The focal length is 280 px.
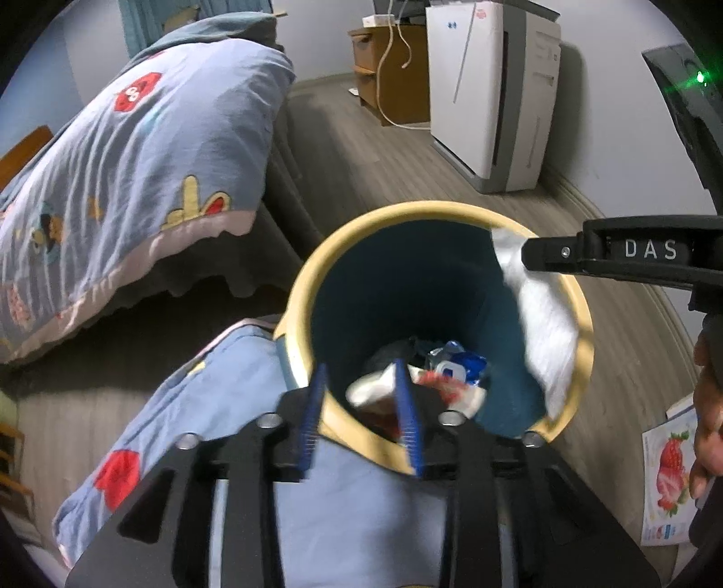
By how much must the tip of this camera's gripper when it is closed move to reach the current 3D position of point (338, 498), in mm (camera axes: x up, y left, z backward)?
(-103, 16, -25)

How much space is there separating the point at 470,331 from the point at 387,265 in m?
0.178

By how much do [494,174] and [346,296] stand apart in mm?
642

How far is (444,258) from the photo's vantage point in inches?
12.41

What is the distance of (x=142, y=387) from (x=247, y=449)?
63.8 cm

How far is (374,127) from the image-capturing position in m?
1.092

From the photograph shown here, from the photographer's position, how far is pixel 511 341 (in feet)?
1.005

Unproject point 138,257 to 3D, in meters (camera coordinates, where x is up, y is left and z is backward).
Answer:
(0.046, 0.250, -0.236)

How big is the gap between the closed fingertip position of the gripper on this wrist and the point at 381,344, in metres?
0.282

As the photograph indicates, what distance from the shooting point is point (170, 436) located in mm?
185

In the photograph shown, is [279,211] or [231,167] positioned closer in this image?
[231,167]

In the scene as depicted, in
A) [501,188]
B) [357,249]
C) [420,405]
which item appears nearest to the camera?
[420,405]

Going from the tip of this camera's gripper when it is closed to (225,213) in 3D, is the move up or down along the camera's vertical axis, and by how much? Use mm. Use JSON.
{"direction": "up", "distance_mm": 104}

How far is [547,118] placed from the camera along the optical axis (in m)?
0.520

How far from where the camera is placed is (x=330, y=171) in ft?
2.852

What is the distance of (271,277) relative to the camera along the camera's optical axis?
426 mm

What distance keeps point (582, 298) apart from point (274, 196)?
15.50 inches

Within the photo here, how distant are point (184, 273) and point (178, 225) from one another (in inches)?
8.61

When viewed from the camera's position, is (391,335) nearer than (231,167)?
No

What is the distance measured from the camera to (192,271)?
1.266ft

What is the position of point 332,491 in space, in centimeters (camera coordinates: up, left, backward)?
(-13.3, 2.0, -15.9)

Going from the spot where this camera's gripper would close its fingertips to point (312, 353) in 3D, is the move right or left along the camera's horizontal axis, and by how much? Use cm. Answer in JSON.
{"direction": "left", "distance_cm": 3.6}

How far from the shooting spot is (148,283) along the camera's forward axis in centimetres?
37.5

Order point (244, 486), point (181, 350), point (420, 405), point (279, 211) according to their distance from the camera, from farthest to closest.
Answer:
point (181, 350), point (279, 211), point (420, 405), point (244, 486)

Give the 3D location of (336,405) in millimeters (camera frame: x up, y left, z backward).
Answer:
(-69, 16, -171)

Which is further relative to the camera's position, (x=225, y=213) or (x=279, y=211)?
(x=279, y=211)

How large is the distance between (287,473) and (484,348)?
370 mm
